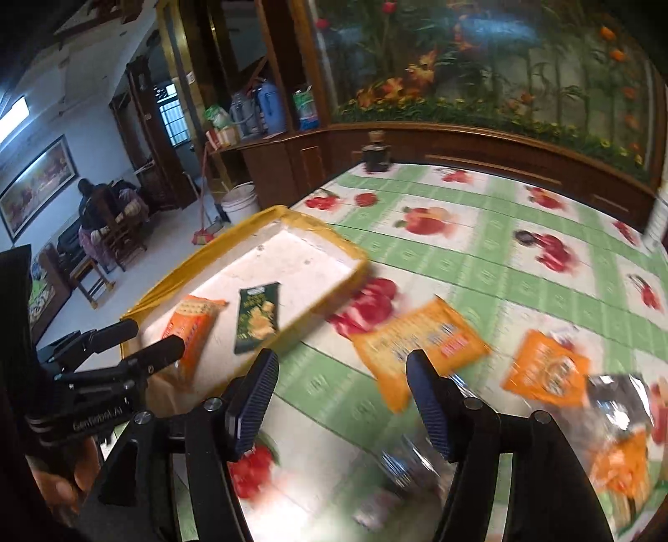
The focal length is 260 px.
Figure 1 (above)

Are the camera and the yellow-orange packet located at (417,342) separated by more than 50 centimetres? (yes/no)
no
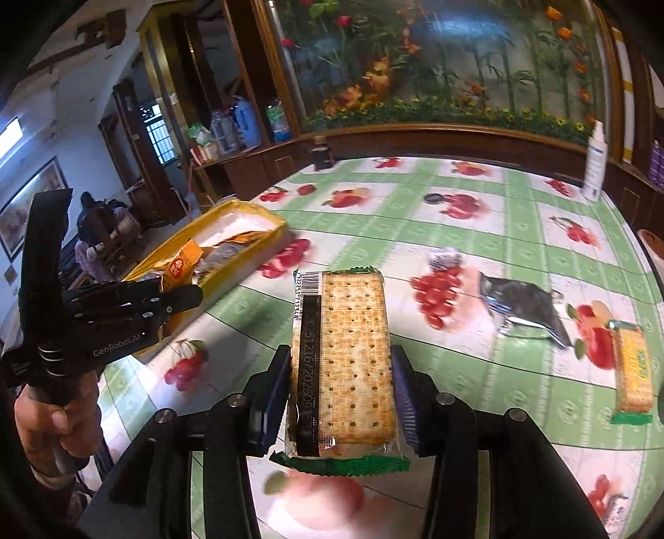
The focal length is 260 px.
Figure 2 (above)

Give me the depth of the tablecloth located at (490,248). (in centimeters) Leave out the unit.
27.5
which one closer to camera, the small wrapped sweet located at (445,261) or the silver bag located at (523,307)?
silver bag
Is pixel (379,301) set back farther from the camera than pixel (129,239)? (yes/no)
no
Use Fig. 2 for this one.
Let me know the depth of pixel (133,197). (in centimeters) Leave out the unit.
313.6
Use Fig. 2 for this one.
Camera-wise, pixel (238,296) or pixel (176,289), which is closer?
pixel (176,289)
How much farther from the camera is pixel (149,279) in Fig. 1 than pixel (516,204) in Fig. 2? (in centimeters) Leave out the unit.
153.7
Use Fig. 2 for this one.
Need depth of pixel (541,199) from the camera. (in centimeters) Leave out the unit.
33.1
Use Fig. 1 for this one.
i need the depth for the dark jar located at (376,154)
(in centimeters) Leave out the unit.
50.8
